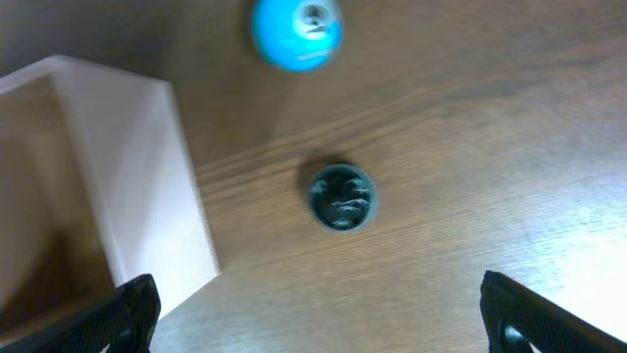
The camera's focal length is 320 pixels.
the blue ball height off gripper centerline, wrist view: up: 7.4 centimeters
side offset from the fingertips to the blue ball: left: 1.0 centimeters
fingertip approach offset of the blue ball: 15.3 centimeters
